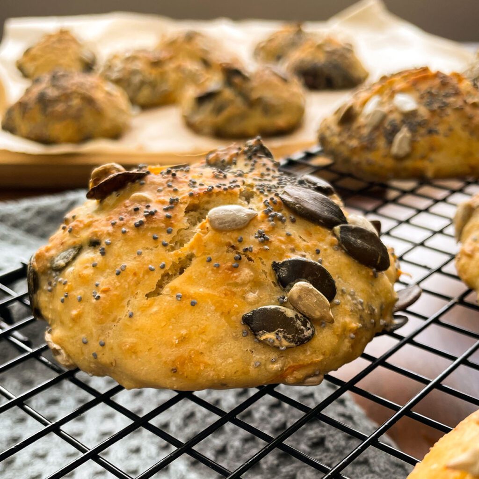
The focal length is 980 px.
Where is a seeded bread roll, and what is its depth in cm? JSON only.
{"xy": [212, 277], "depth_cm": 18.4}
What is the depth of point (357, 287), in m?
0.19
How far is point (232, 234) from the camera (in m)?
0.19
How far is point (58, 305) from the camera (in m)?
0.19
